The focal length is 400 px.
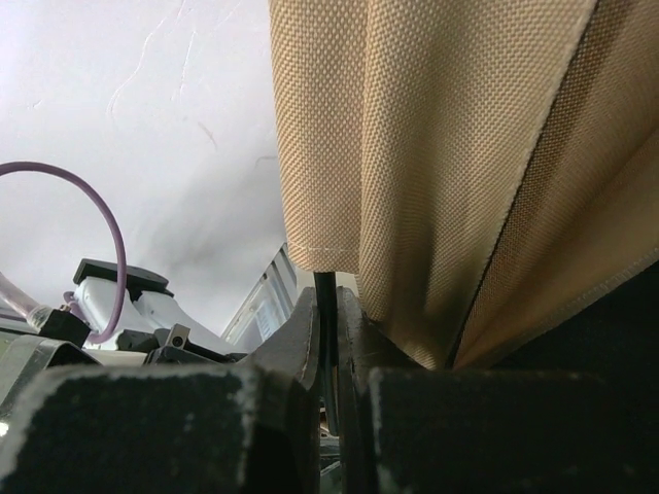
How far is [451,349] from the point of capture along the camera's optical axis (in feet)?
0.446

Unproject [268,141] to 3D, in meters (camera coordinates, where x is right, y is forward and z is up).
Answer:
(-0.107, 0.625, 0.150)

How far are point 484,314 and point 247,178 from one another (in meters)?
0.568

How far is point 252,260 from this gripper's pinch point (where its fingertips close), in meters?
0.605

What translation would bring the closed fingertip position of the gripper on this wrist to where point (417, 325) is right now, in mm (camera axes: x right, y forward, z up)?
(27, -18, -11)

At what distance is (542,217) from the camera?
10.3cm

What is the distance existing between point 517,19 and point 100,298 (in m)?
0.509

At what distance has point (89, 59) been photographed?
49.2cm

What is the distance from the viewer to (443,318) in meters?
0.129

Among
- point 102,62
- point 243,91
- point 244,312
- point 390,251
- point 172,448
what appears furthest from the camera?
point 244,312

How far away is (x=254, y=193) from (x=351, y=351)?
601mm

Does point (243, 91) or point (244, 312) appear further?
point (244, 312)

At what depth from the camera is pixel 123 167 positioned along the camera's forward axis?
573mm

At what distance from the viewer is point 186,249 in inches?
26.66

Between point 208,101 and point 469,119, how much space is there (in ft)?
1.775

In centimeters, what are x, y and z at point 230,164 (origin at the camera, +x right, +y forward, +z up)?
(-16.5, 62.3, 11.5)

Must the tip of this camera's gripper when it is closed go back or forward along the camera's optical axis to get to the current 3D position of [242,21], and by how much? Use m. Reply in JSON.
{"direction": "forward", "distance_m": 0.377}

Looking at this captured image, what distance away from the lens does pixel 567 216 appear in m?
0.106

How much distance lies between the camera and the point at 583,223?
0.111 meters

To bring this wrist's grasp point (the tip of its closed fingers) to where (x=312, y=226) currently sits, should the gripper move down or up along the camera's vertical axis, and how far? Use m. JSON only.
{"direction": "up", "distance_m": 0.020}

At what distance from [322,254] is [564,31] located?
7.0 centimetres

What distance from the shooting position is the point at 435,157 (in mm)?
99

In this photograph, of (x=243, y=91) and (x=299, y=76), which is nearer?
(x=299, y=76)

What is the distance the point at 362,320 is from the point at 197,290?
0.677m

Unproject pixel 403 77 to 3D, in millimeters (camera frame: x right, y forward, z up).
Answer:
(13, 83, 33)

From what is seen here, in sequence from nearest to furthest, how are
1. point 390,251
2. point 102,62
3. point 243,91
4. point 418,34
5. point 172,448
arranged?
point 172,448 → point 418,34 → point 390,251 → point 102,62 → point 243,91

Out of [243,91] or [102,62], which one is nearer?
[102,62]
